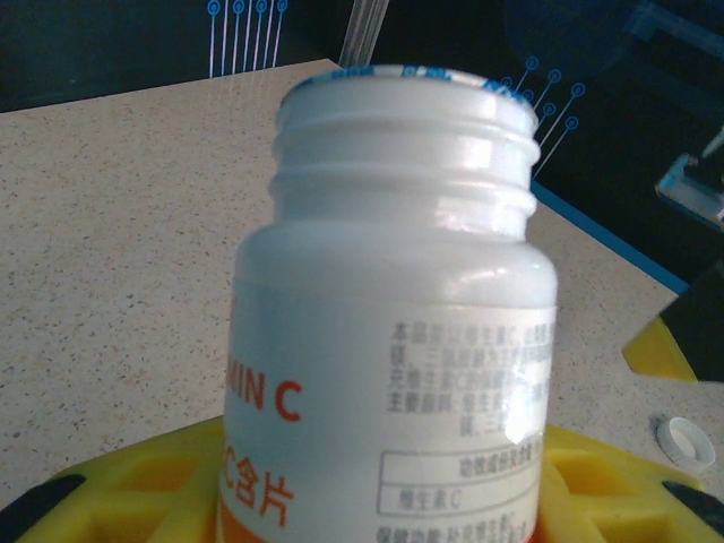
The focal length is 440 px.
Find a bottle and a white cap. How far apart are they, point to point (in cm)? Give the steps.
Bottle: at (393, 306), depth ~ 4.9 cm
White cap: at (684, 444), depth ~ 38.9 cm
Difference in the image plane ~ 32.2 cm
Depth difference = 38.9 - 4.9 = 34.0 cm
Straight-line distance = sqrt(difference in the image plane**2 + depth difference**2) = sqrt(32.2**2 + 34.0**2) = 46.8 cm
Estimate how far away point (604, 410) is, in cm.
38.8
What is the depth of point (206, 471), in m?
0.07
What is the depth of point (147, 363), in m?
0.30
